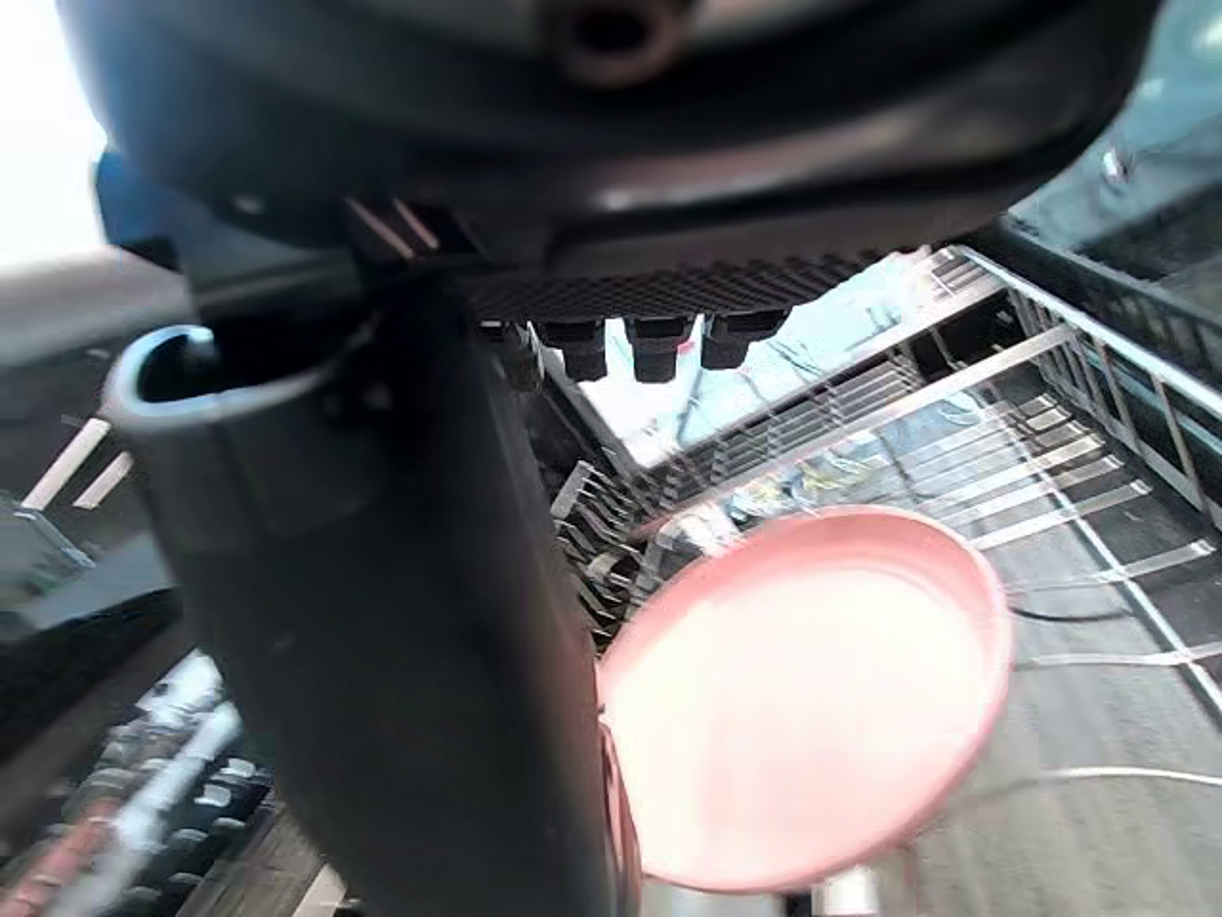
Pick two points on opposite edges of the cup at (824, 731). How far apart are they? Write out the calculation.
Actual size ≈ 17.2 cm
Endpoints: (769, 523), (859, 862)
Apparent size = √((859 − 769)² + (862 − 523)²) = 351 px
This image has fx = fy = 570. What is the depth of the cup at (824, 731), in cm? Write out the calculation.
Distance from the camera = focal length × actual size ÷ apparent size = 570 × 17.2 ÷ 351 = 27.9 cm
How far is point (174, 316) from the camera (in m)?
0.262
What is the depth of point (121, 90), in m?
0.040
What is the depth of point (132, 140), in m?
0.043
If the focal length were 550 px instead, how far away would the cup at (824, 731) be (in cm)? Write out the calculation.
Distance from the camera = focal length × actual size ÷ apparent size = 550 × 17.2 ÷ 351 = 27.0 cm
